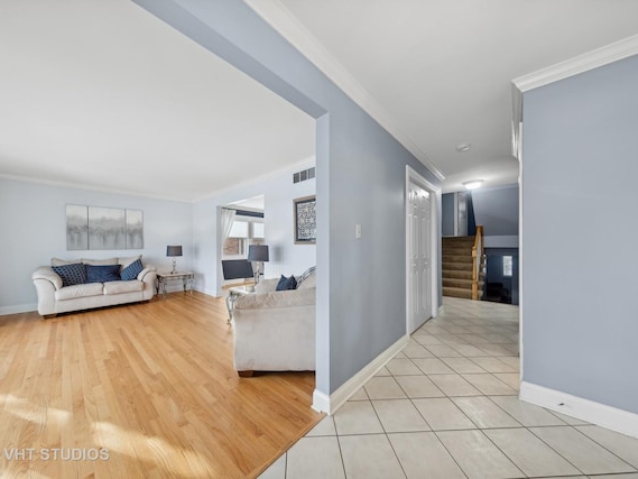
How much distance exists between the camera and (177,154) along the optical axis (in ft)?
10.6

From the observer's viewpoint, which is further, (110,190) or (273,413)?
(110,190)

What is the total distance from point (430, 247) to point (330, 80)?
9.51 ft

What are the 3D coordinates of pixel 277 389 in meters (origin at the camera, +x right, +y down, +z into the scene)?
(-0.35, 1.24, 2.00)

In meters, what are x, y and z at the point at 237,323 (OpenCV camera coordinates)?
(-0.74, 0.75, 2.15)

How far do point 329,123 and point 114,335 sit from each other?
366 centimetres

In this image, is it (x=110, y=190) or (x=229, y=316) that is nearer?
(x=229, y=316)

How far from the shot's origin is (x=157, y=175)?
4.11 m

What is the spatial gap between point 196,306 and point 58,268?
2.44 meters

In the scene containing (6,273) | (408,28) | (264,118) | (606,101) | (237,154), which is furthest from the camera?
(6,273)

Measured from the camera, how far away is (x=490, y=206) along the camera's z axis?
6.89m

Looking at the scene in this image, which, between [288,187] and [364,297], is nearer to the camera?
[364,297]

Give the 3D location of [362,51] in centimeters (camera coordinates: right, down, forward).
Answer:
(27, -120, 158)

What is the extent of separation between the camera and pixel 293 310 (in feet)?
7.11

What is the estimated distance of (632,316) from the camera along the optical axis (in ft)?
5.23

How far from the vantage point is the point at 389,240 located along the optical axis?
250 cm

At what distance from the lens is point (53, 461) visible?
127 cm

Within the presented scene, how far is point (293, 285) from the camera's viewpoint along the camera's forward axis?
283 cm

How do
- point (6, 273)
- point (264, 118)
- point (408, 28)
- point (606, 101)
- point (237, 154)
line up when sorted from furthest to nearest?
point (6, 273) → point (237, 154) → point (264, 118) → point (606, 101) → point (408, 28)

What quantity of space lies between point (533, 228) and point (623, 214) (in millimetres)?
422

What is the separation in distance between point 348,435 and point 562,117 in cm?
257

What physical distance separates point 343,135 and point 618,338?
86.8 inches

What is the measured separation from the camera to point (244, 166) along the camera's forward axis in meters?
3.78
